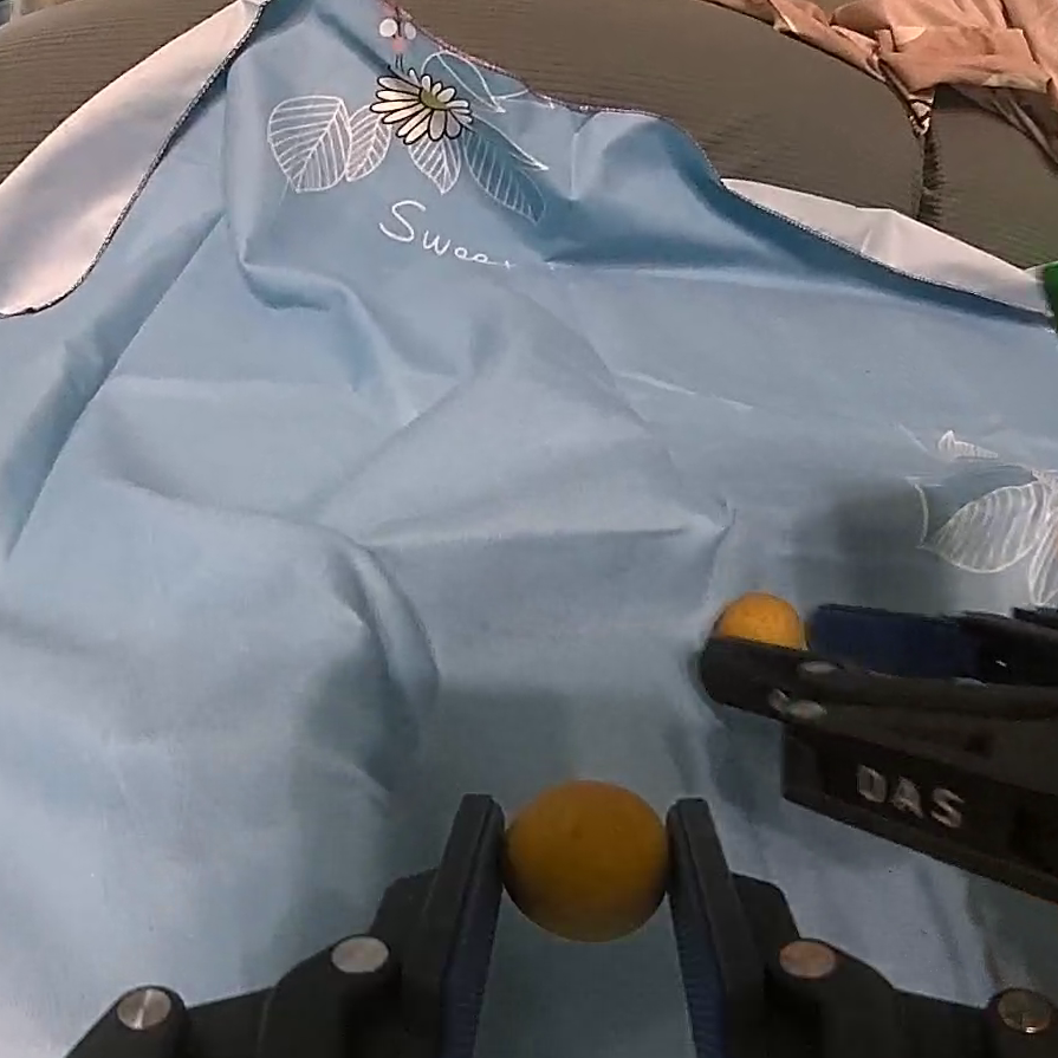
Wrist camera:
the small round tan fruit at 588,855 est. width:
0.025 m
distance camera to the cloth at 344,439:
0.240 m
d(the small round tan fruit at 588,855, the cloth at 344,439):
0.192 m
